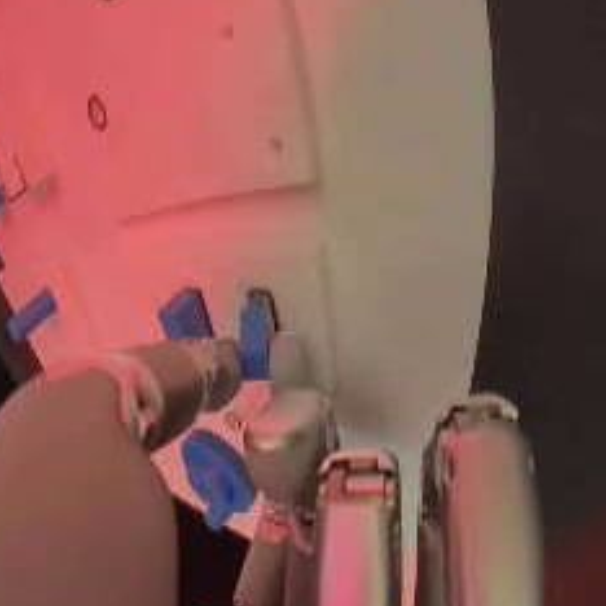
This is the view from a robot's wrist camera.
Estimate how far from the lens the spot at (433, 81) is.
9.4 cm from the camera.
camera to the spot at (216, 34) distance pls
10.5 cm, roughly.
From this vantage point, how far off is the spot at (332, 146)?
Depth: 11.3 cm.
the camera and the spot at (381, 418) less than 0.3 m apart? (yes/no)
Yes
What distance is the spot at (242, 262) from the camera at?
Approximately 14.5 cm.
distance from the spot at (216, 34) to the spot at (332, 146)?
4.7 cm
